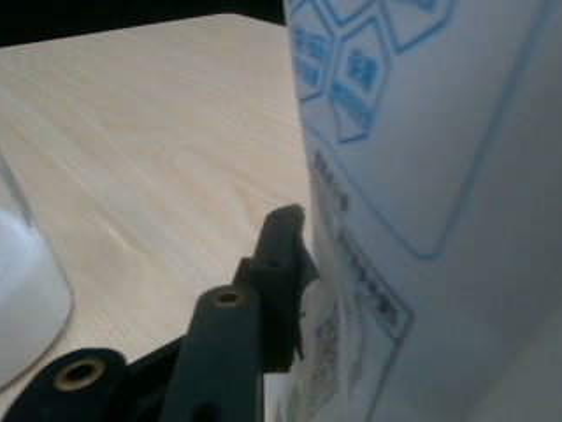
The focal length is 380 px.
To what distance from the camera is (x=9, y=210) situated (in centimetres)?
13.7

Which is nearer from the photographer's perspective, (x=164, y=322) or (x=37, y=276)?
(x=37, y=276)

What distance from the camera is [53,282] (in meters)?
0.161

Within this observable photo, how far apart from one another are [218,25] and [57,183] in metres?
0.424

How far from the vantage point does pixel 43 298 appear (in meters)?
0.152

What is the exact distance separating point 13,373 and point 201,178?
0.146 m

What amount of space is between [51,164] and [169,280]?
152 millimetres

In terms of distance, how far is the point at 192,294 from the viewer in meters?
0.182

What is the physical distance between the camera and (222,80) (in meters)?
0.403

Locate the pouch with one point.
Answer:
(503, 203)

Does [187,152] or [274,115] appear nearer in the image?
[187,152]

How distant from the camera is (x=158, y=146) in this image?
0.966 ft

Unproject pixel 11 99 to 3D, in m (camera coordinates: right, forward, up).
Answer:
(-0.247, 0.371, 0.103)

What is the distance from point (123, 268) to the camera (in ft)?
0.645

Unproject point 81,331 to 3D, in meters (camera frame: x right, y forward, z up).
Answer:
(-0.084, 0.168, -0.051)

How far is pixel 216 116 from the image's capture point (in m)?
0.336

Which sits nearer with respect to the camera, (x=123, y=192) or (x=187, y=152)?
(x=123, y=192)
